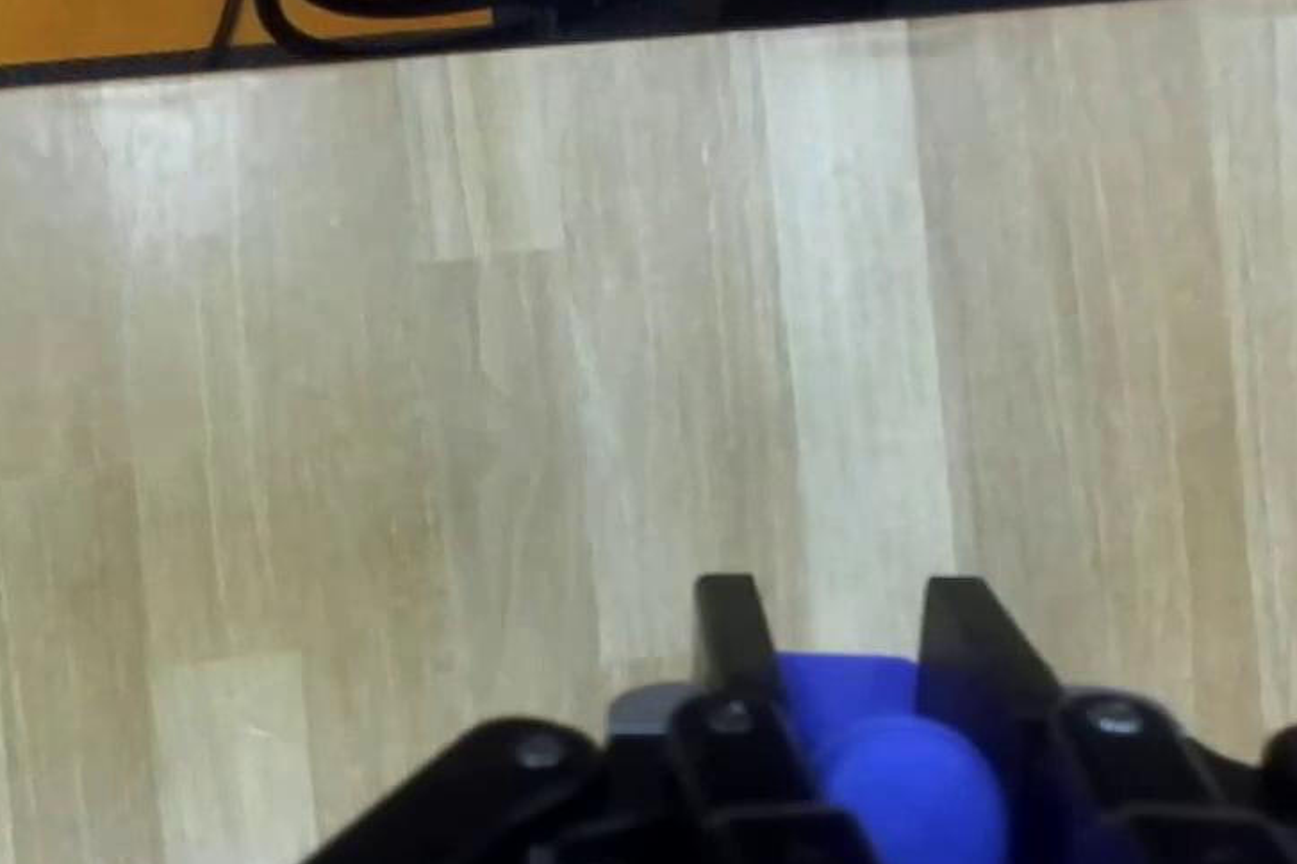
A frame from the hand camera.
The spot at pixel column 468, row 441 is 0 mm above the table.
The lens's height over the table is 245 mm.
